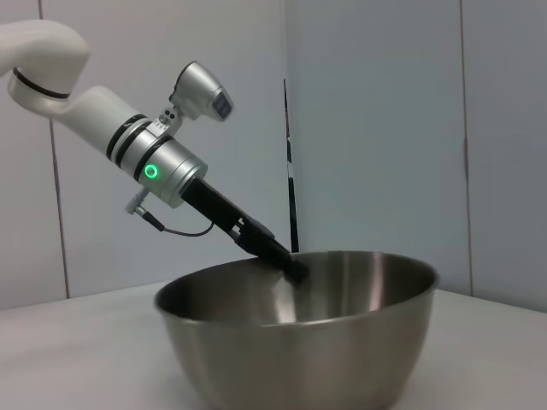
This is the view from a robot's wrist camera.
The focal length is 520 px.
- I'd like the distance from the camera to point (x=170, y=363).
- 51.5 centimetres
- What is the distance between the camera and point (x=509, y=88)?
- 61.2 centimetres
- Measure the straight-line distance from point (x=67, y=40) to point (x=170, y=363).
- 32.1 centimetres
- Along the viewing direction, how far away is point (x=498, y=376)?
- 44.8 centimetres
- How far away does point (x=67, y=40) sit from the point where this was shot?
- 47.5 centimetres
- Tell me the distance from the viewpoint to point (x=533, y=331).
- 54.6 centimetres
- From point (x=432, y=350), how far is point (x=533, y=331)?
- 12.3 centimetres
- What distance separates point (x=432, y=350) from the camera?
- 51.0 centimetres
